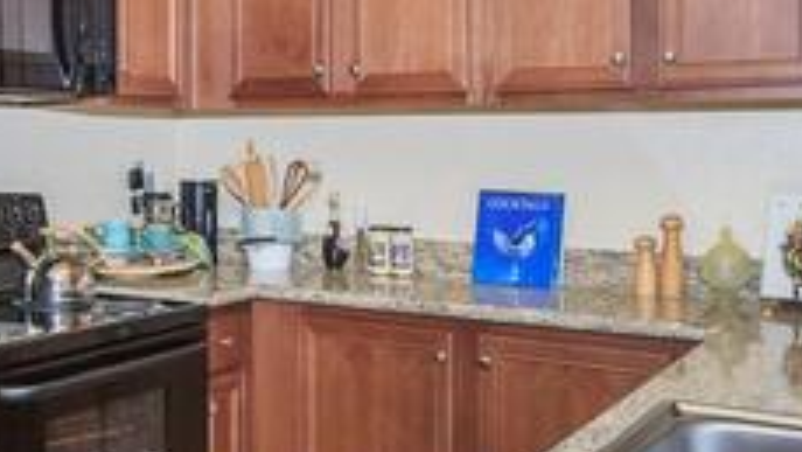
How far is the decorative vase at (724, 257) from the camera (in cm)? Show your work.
Opposite edges: (727, 226), (727, 297)
Real span: about 17.5 cm
Apparent span = 297 - 226 = 71 px
Focal length: about 1060 px
Distance from the camera = focal length * real span / apparent span = 1060 * 17.5 / 71 = 261.3 cm
